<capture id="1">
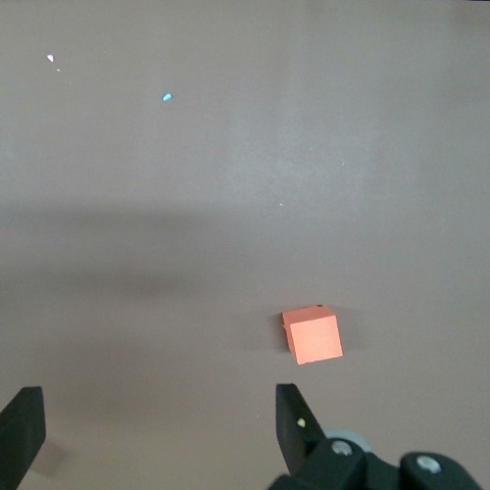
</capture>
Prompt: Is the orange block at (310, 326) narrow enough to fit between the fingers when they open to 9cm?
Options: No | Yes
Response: Yes

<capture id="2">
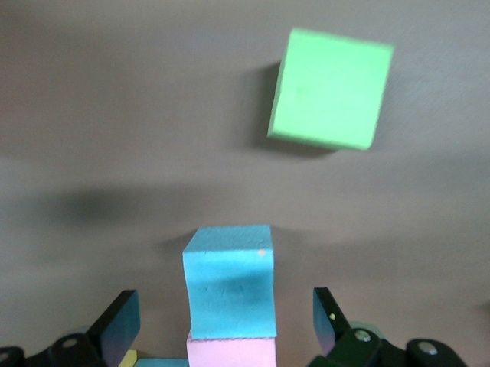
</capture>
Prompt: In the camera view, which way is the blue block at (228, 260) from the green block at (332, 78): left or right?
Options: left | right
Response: left

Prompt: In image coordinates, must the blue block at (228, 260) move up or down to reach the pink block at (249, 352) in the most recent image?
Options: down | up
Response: down

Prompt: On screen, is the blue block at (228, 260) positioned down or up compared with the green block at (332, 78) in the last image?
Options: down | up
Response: down

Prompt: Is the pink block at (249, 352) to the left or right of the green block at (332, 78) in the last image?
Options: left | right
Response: left

